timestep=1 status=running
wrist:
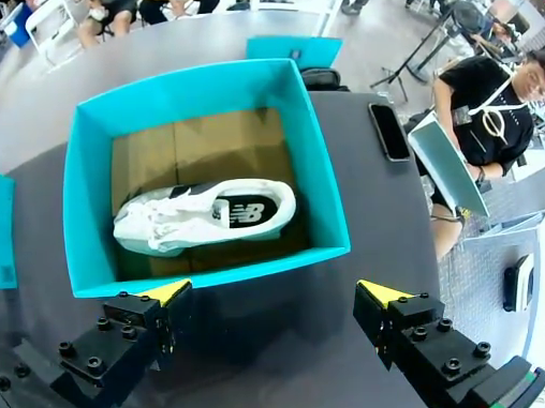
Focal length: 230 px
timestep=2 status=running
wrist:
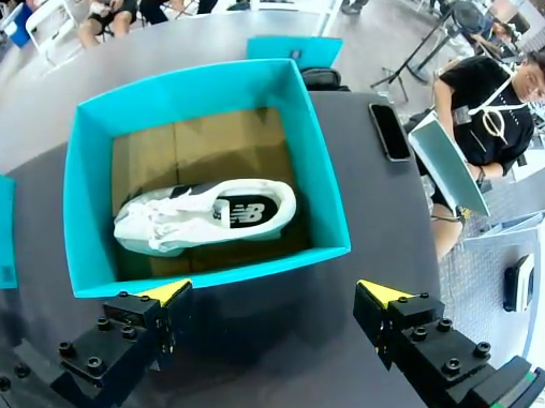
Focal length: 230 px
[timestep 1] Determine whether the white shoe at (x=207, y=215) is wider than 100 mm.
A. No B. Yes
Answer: A
